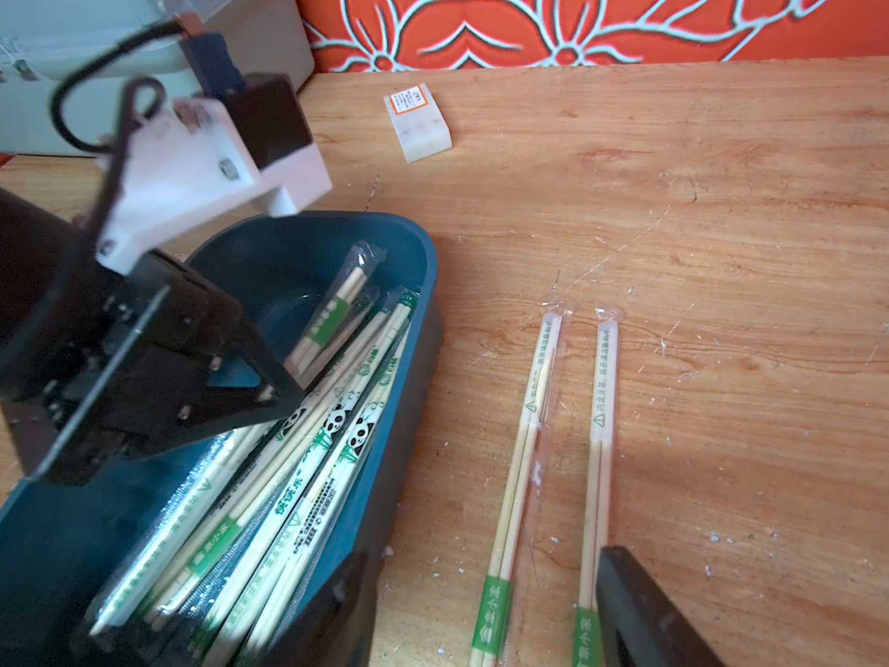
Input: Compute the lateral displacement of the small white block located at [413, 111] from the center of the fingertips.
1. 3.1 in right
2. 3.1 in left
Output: 2
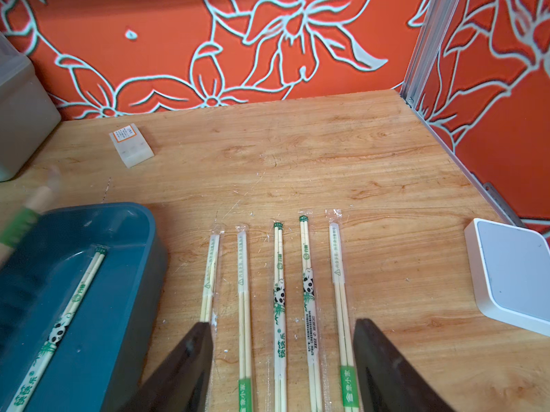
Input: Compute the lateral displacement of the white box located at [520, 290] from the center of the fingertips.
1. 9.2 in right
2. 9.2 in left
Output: 1
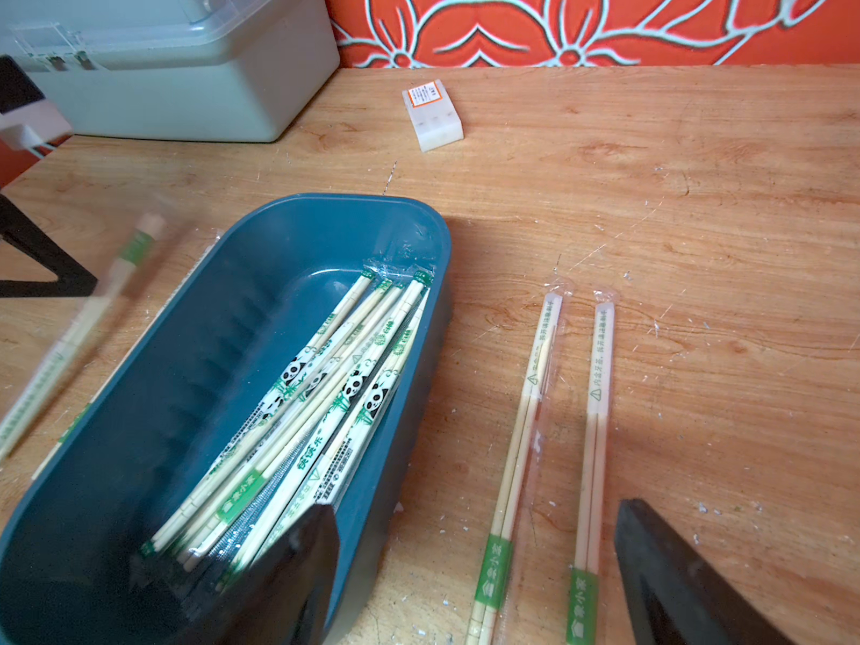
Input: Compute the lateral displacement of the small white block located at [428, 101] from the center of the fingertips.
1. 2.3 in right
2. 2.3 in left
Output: 2
